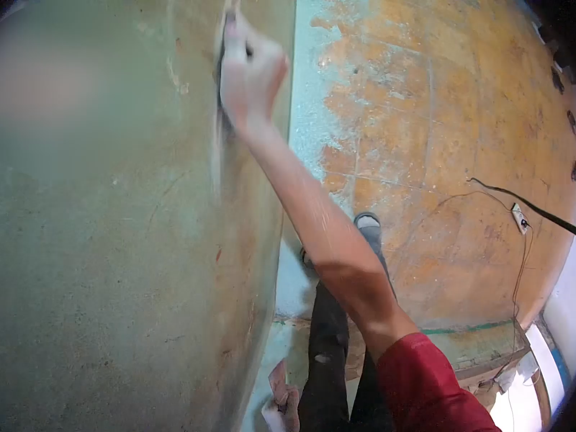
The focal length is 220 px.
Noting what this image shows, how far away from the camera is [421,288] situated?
0.996 metres

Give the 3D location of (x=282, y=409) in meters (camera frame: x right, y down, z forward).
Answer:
(0.000, 0.353, 0.289)

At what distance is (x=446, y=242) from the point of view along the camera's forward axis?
90.7 centimetres

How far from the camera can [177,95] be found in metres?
0.131

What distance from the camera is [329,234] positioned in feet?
0.768

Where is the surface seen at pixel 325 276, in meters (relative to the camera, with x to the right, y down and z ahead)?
(0.045, 0.071, 0.253)

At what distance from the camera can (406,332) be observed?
186 mm

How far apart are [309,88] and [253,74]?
0.680m

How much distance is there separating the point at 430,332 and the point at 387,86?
4.521 feet

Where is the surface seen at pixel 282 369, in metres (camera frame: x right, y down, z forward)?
(-0.004, 0.247, 0.296)

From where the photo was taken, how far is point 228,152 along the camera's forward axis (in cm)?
25.0

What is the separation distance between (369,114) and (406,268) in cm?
73.2

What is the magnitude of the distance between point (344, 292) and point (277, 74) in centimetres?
25.3

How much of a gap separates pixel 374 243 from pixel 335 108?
545mm

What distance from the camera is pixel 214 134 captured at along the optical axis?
0.207 m

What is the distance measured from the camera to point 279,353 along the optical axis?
0.886 metres

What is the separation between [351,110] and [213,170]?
73.5 cm

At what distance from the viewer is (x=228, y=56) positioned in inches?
6.68
